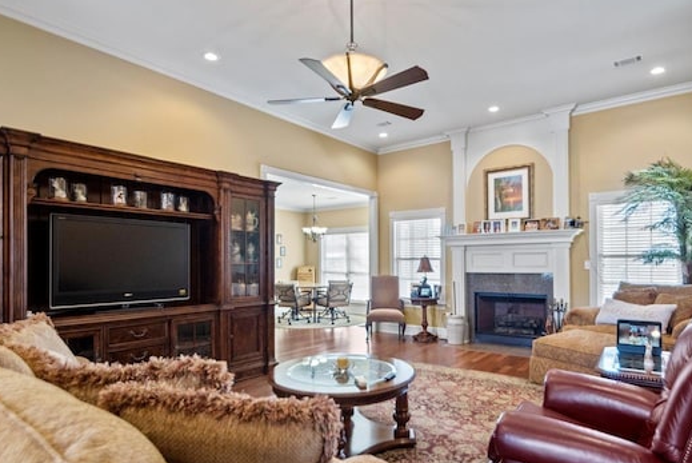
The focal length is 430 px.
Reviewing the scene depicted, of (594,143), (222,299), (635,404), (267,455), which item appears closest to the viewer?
(267,455)

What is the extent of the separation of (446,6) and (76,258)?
364 cm

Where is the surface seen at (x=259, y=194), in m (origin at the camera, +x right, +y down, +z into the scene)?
(-0.98, -0.42, 4.97)

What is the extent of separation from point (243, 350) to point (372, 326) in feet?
10.9

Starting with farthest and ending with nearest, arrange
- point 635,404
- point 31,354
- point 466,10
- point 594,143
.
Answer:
1. point 594,143
2. point 466,10
3. point 635,404
4. point 31,354

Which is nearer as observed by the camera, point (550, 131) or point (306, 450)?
point (306, 450)

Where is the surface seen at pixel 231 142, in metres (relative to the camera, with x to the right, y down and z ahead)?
(-1.32, -1.03, 5.10)

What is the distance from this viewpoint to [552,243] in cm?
567

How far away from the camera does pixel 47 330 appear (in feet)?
7.78

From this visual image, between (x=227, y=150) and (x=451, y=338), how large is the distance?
4.08m

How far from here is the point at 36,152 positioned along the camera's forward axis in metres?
3.32

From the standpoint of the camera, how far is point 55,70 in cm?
376

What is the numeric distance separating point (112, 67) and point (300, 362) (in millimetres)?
3192

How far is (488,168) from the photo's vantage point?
252 inches

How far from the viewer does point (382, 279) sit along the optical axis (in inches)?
272

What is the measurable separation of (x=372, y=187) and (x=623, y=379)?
217 inches

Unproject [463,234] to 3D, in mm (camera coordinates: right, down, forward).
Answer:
(1798, 47, 6473)

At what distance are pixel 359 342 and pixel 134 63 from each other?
184 inches

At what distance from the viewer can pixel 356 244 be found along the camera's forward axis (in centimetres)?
1131

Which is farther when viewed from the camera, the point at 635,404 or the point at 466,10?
the point at 466,10

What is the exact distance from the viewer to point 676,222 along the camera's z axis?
453cm

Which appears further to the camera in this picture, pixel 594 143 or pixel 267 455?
pixel 594 143

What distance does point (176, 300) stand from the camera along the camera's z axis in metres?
4.37
